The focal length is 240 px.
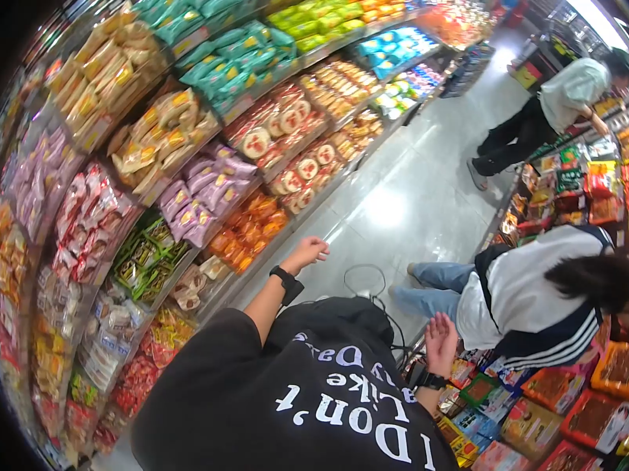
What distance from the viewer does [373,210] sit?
5.176 feet

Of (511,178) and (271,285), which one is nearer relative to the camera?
(271,285)

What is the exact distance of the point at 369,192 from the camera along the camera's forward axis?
157.4cm

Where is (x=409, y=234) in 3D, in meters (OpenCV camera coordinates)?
(0.652, -0.007, 1.569)

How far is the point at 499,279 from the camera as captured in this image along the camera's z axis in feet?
1.894

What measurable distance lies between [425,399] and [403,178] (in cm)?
148.3

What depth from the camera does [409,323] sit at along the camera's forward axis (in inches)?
53.12

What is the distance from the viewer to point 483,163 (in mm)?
1433

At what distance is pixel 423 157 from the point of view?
1624 millimetres

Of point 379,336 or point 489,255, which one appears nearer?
point 379,336

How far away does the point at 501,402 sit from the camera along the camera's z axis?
53.9 cm

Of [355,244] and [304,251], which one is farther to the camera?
[355,244]

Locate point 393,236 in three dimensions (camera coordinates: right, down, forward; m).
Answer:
(0.531, 0.004, 1.572)

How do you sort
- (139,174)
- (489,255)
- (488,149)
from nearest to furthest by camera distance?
(139,174) < (489,255) < (488,149)

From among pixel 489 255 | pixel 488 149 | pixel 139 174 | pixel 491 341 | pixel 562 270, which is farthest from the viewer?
pixel 488 149

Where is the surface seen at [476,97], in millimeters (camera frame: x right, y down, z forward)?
(1563, -1394, 1708)

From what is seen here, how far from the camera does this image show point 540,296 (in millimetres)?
346

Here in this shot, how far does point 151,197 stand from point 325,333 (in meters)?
0.548

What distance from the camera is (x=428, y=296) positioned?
1.022 meters

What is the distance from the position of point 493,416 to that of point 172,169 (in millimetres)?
1372

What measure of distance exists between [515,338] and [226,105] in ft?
3.188

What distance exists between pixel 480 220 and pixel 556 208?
0.702 metres

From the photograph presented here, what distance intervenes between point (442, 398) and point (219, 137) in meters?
1.373
